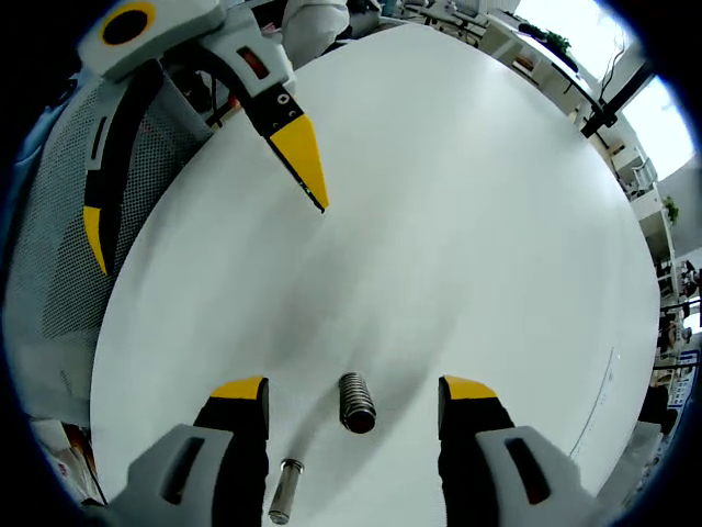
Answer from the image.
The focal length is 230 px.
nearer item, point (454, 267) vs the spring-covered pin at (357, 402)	the spring-covered pin at (357, 402)
